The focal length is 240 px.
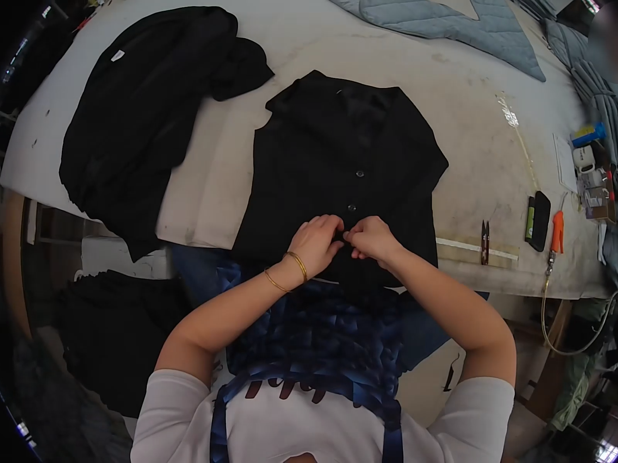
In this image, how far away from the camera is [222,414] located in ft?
0.59

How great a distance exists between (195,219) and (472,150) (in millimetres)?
640

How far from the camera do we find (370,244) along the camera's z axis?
0.35m

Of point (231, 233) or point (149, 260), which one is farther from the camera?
point (149, 260)

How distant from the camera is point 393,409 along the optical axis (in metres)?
0.19

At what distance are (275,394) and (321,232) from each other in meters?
0.25

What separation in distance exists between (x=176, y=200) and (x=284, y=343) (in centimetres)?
35.6

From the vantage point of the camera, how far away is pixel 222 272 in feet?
1.56

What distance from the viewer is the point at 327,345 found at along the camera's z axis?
0.37m

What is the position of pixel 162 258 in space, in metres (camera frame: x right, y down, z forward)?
(-0.381, 0.068, 0.528)

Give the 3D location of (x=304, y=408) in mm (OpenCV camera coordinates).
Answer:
(-8, 181, 194)

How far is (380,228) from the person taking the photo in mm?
360

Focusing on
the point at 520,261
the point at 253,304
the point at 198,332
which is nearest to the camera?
the point at 198,332

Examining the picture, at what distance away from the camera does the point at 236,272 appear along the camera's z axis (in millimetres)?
495

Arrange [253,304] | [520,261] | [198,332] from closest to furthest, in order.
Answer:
[198,332] < [253,304] < [520,261]

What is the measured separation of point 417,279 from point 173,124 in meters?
0.58

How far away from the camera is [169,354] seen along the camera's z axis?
253 millimetres

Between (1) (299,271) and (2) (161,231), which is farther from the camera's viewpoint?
(2) (161,231)

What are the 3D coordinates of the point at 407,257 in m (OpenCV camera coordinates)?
(0.138, 0.037, 0.312)

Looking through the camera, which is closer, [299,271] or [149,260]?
[299,271]

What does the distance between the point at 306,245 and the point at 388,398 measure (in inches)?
9.88

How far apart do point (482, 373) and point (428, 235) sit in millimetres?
286

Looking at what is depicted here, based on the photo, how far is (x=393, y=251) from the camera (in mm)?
325
